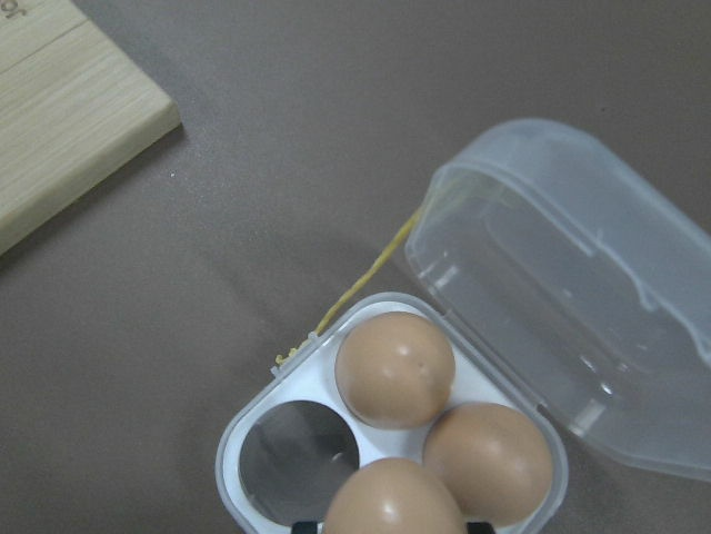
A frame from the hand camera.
Question: Which one is more in the foreground, point (621,274) or point (563,388)?
Answer: point (621,274)

Question: Which is closer to the camera if you compare point (447,72) and point (196,500)?
Answer: point (196,500)

Question: Measure how far point (447,72) and point (632,94) are from each other.
Answer: 0.108 m

Question: How far is point (632,94) from me, looking through this camera?
Answer: 0.293 m

Question: What's the difference between how far point (693,140) is and how far point (156,312) is from the camera?
Answer: 0.062 m

Question: How far from point (693,140) is point (563,388)?
Answer: 0.188 m

Question: Between point (156,312) and point (621,274), what's the distance?
Answer: 0.187 m

